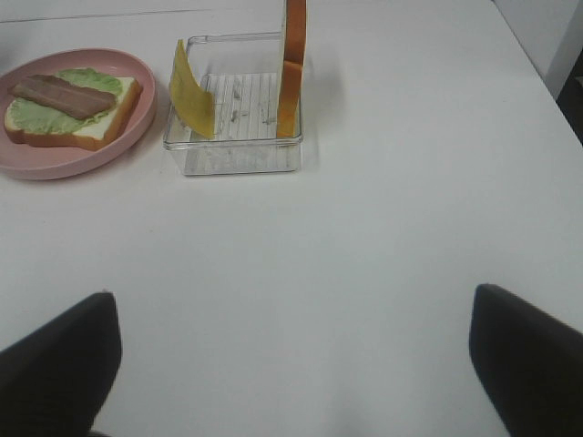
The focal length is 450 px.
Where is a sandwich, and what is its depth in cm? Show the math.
Position in the image: (76, 106)
Opposite edges: (11, 103), (131, 112)
Span in the image = sqrt((131 - 11)^2 + (112 - 103)^2) = 120 px
Actual span: about 13.2 cm
Distance from the camera = focal length * actual span / span in the image = 450 * 13.2 / 120 = 49.5 cm
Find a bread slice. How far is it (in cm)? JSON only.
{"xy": [96, 136], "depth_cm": 47.7}
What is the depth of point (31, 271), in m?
0.402
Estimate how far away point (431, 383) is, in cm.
32.1
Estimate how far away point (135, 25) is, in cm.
66.2
